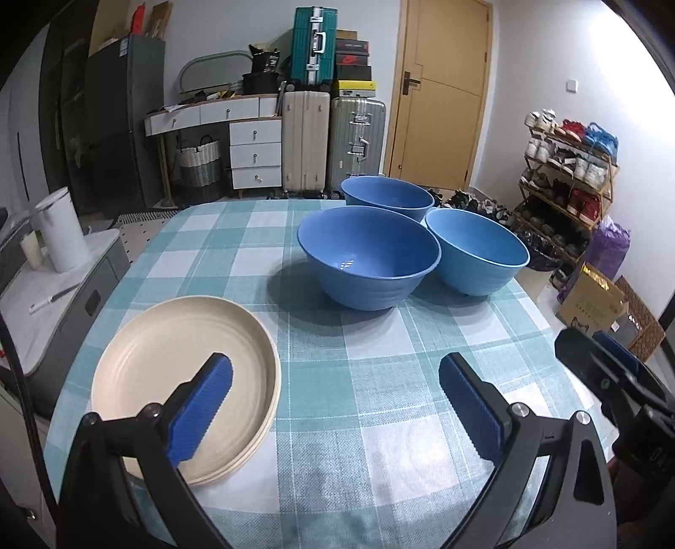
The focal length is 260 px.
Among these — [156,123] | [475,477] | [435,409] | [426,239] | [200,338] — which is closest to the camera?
[475,477]

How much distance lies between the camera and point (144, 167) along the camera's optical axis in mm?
1383

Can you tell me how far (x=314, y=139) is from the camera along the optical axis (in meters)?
1.471

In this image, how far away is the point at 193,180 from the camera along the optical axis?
1510 mm

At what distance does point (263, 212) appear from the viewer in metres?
0.524

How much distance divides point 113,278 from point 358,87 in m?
1.705

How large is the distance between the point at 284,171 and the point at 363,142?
1.826ft

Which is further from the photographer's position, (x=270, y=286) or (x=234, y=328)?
(x=270, y=286)

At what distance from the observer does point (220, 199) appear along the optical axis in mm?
1690

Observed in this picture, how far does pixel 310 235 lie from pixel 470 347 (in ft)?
0.789

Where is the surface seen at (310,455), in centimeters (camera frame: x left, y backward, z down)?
(2.0, -17.8, 14.5)

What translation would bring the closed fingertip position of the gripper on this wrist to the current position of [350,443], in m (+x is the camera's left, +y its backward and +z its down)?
(-0.014, -0.059, 0.105)

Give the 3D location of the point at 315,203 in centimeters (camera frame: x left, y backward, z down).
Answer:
(4.5, -57.5, -17.5)

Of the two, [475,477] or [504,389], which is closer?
[475,477]

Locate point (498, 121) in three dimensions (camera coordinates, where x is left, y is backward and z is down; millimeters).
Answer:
(-1495, -1680, -1442)

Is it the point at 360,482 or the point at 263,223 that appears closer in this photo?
the point at 360,482

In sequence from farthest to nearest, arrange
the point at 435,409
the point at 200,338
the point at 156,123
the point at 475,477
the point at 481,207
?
the point at 481,207
the point at 156,123
the point at 200,338
the point at 435,409
the point at 475,477

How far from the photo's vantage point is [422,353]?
0.887 feet

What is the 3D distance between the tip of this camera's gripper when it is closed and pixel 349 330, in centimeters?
16.4

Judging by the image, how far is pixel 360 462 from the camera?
176 millimetres

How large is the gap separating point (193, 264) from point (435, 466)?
412 mm

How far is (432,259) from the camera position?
0.282m

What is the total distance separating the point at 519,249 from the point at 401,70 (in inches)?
81.22

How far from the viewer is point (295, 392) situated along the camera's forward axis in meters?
0.226

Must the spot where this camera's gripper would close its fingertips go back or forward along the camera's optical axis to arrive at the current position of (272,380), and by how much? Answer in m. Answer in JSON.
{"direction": "forward", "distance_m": 0.061}

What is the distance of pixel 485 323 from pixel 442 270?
0.322 feet

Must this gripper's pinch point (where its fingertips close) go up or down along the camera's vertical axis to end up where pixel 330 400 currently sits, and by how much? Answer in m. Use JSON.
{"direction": "down", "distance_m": 0.077}
